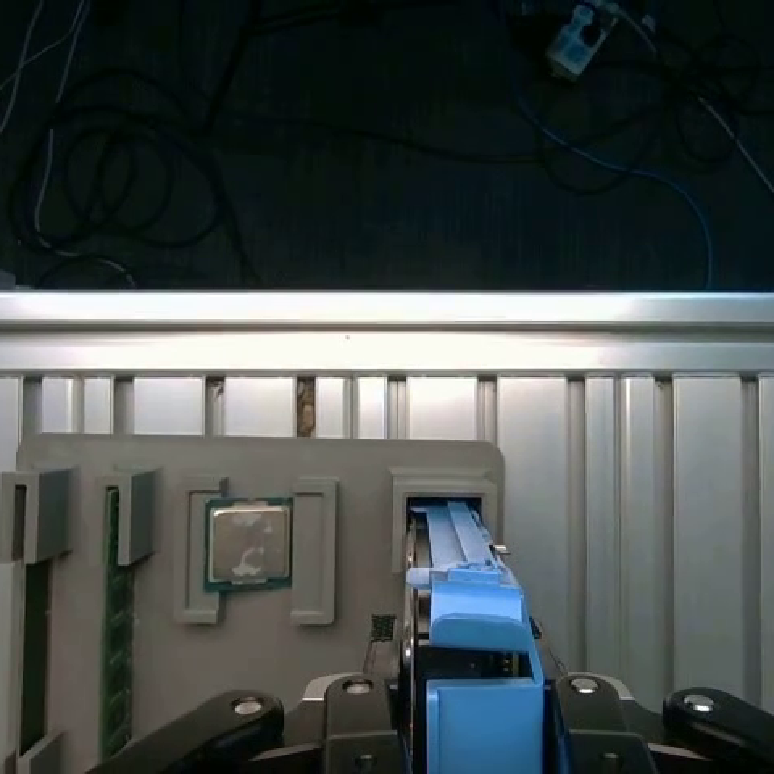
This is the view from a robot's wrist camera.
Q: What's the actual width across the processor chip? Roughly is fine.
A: 35 millimeters
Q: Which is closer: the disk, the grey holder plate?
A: the disk
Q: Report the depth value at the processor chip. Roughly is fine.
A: 260 millimeters
